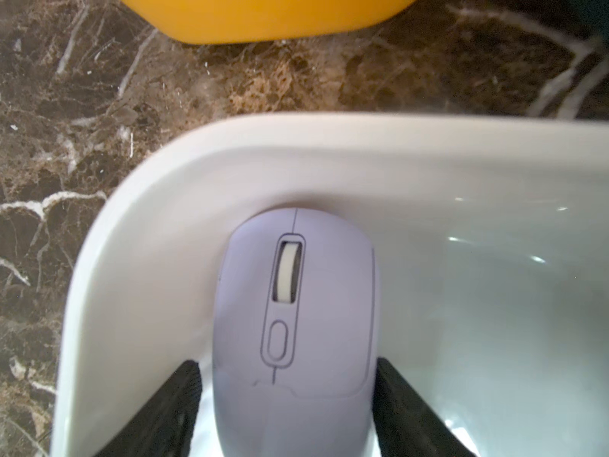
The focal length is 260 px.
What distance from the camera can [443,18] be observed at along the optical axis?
3.96 inches

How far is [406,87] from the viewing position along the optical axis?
10.4 cm

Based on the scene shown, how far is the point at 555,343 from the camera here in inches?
3.71

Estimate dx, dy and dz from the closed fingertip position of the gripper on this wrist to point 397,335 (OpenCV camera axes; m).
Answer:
(0.044, -0.011, 0.010)

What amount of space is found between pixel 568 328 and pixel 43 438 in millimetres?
280

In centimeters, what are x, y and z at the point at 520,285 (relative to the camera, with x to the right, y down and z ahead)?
(7.5, 1.8, 9.6)

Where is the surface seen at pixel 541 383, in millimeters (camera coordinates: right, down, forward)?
(81, 50, 95)

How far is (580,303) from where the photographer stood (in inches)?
3.65

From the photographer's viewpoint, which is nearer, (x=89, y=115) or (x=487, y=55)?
(x=487, y=55)

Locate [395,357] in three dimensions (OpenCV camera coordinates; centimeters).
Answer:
(3.5, 4.8, 10.5)

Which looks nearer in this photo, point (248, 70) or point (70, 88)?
point (248, 70)

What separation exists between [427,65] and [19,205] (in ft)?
0.81

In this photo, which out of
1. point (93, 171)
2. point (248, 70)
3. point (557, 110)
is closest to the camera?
point (557, 110)

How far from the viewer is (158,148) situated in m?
0.13

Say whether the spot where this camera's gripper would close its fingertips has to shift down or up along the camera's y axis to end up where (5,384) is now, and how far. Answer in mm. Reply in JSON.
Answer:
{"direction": "down", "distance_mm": 50}

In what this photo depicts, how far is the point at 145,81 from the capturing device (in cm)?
13.1

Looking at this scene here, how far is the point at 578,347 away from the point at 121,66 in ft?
0.76

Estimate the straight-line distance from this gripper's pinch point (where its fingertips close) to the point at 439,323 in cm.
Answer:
6.0

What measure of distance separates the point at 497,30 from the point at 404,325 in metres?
0.11

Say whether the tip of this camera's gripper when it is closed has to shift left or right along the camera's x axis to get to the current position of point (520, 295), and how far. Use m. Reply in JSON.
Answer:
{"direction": "right", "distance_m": 0.082}

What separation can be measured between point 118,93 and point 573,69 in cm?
20.0

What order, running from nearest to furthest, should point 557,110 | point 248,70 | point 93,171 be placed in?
point 557,110 → point 248,70 → point 93,171

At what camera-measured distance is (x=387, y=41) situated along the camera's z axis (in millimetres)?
105

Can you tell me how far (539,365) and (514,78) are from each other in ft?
0.31

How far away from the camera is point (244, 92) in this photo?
0.389ft

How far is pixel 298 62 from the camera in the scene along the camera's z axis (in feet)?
0.37

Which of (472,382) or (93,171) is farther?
(93,171)
